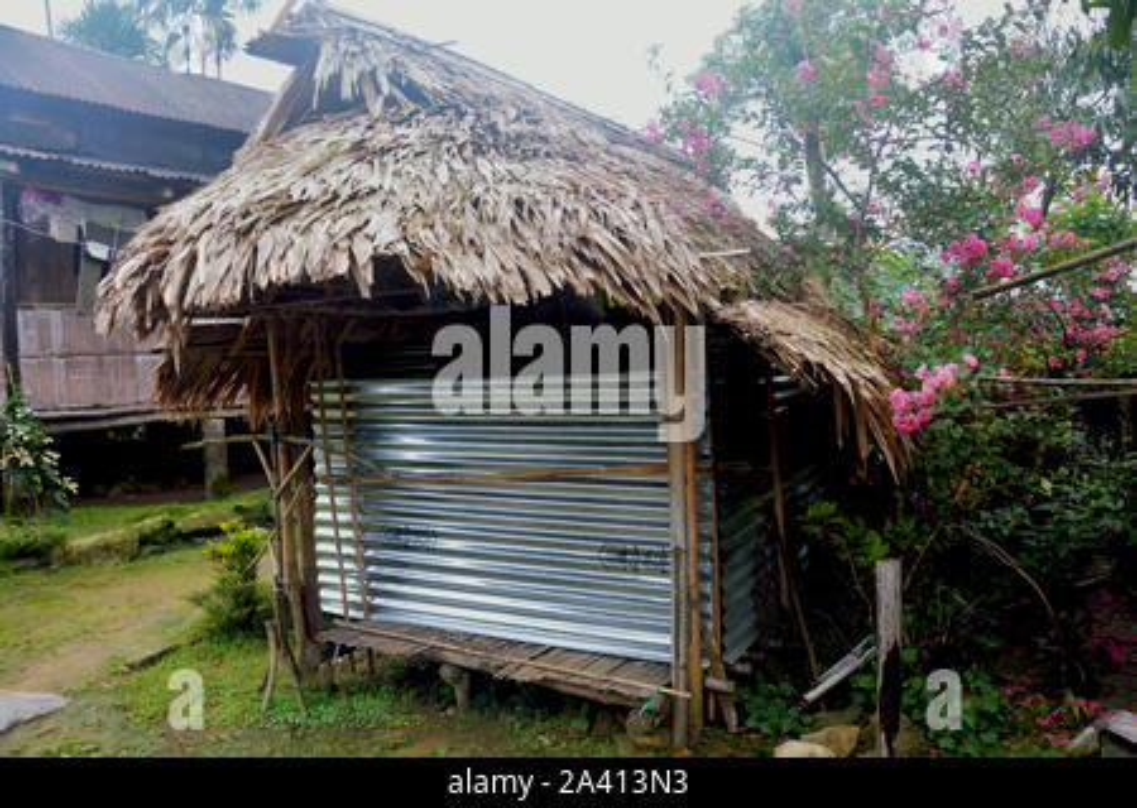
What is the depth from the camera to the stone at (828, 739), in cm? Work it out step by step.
Edge pixels: (800, 739), (860, 739)
Physical size across the line of sight ≈ 31.7 cm
Size in pixels = 860 − 800 = 60 px
Focal length ≈ 770 px
Depth = focal length × physical size / size in pixels = 770 × 31.7 / 60 = 406.8 cm
